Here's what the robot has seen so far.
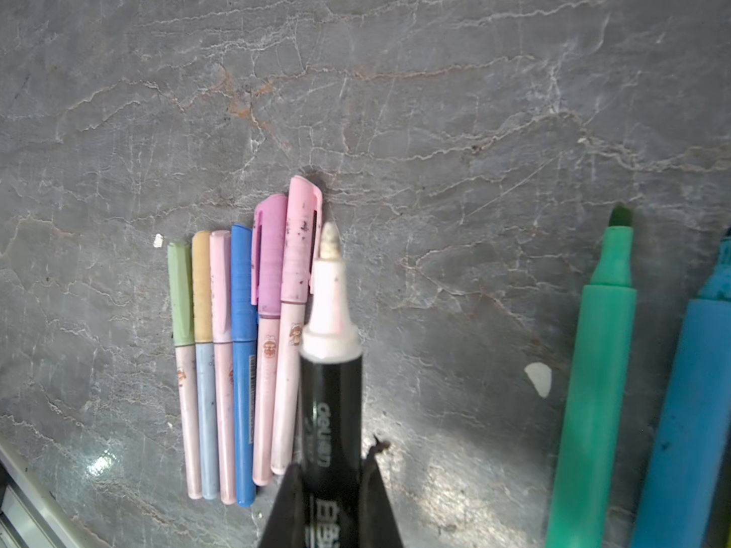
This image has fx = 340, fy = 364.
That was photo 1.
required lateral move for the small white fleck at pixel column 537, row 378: Right
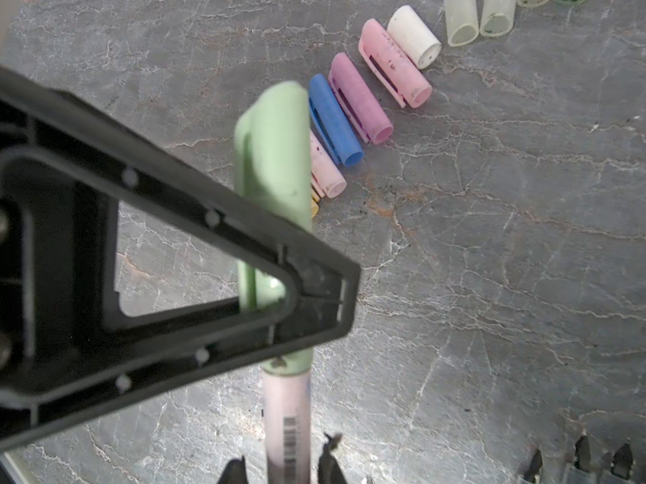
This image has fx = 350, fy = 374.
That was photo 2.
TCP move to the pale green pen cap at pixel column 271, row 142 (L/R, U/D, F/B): 0.0 centimeters left, 7.8 centimeters up, 1.7 centimeters forward
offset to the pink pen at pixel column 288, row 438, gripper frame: 0.3 centimeters right, 1.9 centimeters up, 0.3 centimeters back
